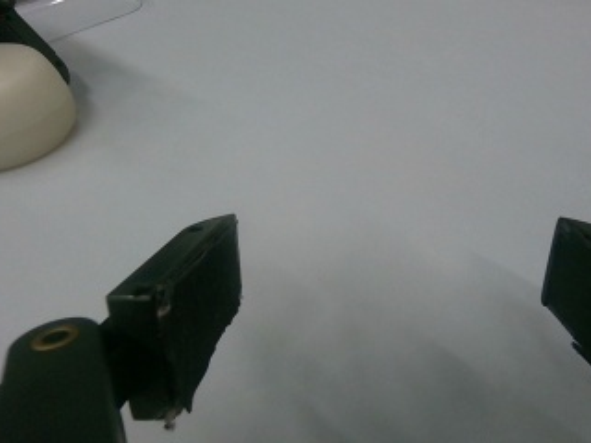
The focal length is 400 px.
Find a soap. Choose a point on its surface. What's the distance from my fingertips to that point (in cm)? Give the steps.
Where the fingertips would meet: pixel (383, 244), depth ≈ 11.2 cm
Soap: pixel (12, 106), depth ≈ 17.1 cm
Forward = object depth − fingertip depth = 17.1 − 11.2 = 5.9 cm
Right of the fingertips ≈ -15.5 cm
Down from the fingertips ≈ -5.6 cm
Distance = √(forward² + right² + down²) = √(5.9² + (-15.5)² + (-5.6)²) = 17.5 cm
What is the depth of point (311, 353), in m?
0.127
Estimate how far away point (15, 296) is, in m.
0.141
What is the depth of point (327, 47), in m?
0.267
